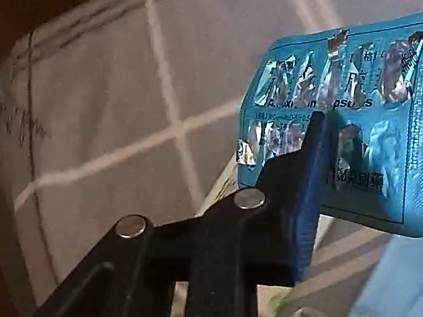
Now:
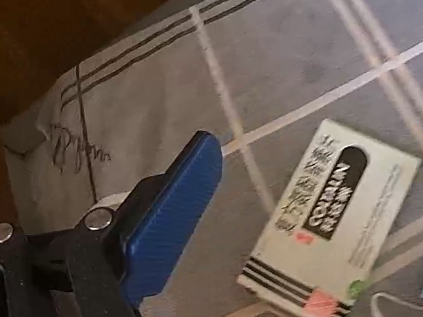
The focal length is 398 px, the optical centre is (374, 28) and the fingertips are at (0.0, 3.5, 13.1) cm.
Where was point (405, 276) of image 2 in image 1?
[332, 295]
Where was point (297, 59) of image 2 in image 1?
[244, 44]
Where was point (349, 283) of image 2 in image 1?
[271, 294]
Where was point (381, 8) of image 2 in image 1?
out of view
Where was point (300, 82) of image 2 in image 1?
[244, 69]
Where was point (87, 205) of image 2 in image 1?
[26, 182]
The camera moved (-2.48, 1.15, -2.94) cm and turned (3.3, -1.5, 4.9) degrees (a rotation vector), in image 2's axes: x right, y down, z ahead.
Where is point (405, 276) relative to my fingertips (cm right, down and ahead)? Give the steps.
Match in image 1: (332, 295)
Lens distortion: too large to triangulate
Estimated depth ~ 21.8 cm
Right of the camera ~ 2.0 cm
Down from the camera ~ 15.8 cm
From the fingertips = (right, down, depth) - fingertips = (2.0, 15.8, 21.8) - (0.0, 3.5, 13.1) = (2.0, 12.3, 8.7) cm
If I closed now, would that point be between the fingertips? no
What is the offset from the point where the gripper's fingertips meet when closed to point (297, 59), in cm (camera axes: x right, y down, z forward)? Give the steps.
Match in image 1: (244, 44)
Lens distortion: too large to triangulate
Estimated depth ~ 30.7 cm
Right of the camera = (x - centre x) * depth / focal length = (297 - 374) * 30.7 / 398 = -5.9 cm
Down from the camera = (y - centre y) * depth / focal length = (59 - 28) * 30.7 / 398 = 2.4 cm
From the fingertips = (right, down, depth) - fingertips = (-5.9, 2.4, 30.7) - (0.0, 3.5, 13.1) = (-5.9, -1.1, 17.6) cm
If I closed now, would that point be between the fingertips? no
